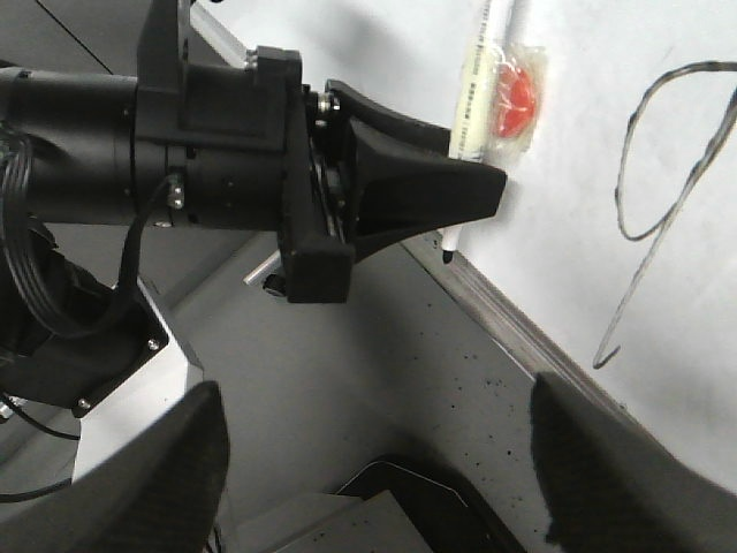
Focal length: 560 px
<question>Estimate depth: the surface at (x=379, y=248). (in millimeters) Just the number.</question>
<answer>218</answer>
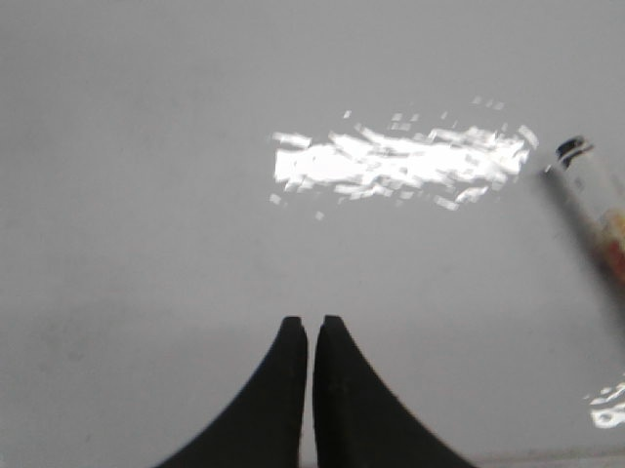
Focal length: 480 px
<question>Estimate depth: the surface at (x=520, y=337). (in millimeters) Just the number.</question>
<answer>218</answer>
